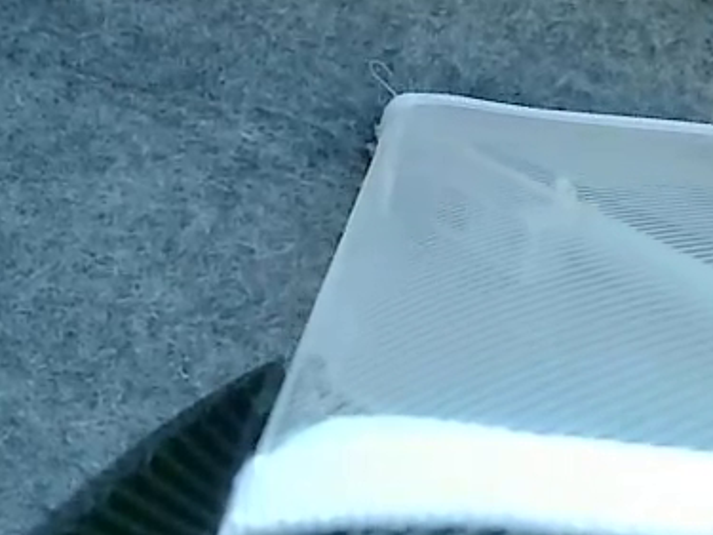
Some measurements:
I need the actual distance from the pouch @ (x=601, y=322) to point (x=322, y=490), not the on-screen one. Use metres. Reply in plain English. The straight-line distance between the pouch @ (x=601, y=322) and point (x=322, y=490) is 0.160m.
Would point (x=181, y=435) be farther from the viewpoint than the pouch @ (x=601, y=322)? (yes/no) No
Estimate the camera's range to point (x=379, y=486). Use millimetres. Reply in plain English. From where the picture was taken, point (x=379, y=486) is about 107mm away.
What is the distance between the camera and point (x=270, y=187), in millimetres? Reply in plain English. Looking through the camera, point (x=270, y=187) is about 273mm away.
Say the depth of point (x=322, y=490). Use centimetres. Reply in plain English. In camera coordinates, point (x=322, y=490) has a depth of 10.6cm.
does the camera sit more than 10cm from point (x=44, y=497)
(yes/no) Yes
